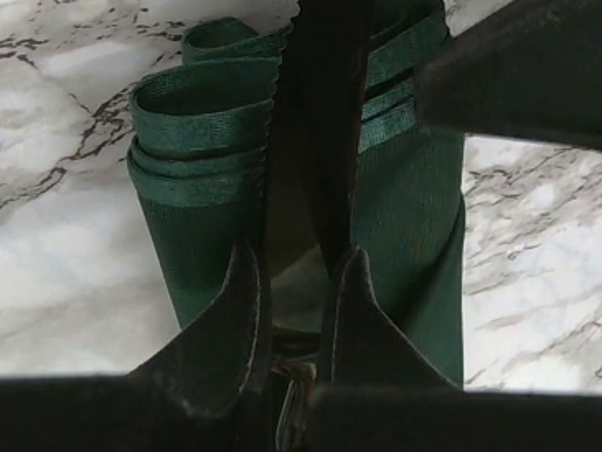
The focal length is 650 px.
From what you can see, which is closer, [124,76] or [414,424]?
[414,424]

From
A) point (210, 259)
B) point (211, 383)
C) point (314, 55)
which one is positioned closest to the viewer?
point (211, 383)

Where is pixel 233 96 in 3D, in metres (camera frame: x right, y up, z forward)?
(-0.014, 0.026, 0.131)

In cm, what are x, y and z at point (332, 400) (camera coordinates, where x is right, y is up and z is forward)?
(0.2, -0.9, 3.4)

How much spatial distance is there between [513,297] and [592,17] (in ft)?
0.541

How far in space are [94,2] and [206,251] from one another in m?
0.060

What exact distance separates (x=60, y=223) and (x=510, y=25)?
0.122 metres

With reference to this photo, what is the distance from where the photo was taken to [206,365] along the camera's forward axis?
8.3 cm

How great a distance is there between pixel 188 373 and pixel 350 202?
0.055 m

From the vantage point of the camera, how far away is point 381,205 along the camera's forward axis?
158mm

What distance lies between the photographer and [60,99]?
0.492 ft

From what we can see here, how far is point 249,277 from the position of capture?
0.118m

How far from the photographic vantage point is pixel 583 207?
0.728 feet

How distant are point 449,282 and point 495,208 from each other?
3.2 centimetres

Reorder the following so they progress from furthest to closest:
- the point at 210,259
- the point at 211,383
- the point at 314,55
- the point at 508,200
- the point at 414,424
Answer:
1. the point at 508,200
2. the point at 210,259
3. the point at 314,55
4. the point at 211,383
5. the point at 414,424

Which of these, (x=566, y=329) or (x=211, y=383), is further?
(x=566, y=329)

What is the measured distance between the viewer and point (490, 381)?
0.262 metres

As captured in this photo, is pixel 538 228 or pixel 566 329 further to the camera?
pixel 566 329

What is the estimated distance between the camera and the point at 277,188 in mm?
128

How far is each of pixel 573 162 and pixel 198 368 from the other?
167 millimetres

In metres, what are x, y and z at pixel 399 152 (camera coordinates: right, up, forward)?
(0.024, 0.018, 0.152)

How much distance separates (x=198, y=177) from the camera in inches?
5.12

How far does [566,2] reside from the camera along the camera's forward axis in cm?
8.6
